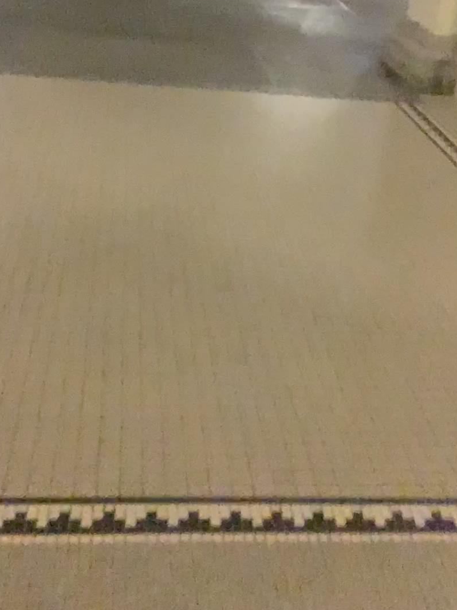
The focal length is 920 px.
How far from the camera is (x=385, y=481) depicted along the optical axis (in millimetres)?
1950

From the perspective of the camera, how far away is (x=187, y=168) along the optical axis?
3484 millimetres

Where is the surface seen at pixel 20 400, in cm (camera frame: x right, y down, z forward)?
(-46, 21, 208)

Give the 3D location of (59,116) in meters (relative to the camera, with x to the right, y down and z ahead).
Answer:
(-0.72, -0.80, 3.86)

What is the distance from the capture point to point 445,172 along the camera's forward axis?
379cm

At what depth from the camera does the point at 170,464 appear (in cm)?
193

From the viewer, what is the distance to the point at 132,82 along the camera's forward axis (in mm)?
4471

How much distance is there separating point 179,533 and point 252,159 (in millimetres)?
2142

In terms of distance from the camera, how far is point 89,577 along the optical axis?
65.2 inches

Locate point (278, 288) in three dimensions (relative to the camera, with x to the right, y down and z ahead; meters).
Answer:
(0.14, -0.05, 2.69)

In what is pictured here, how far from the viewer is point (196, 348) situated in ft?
7.72

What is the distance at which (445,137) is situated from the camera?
4249mm

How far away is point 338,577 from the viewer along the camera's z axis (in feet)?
5.60

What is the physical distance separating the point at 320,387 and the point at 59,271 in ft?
2.84
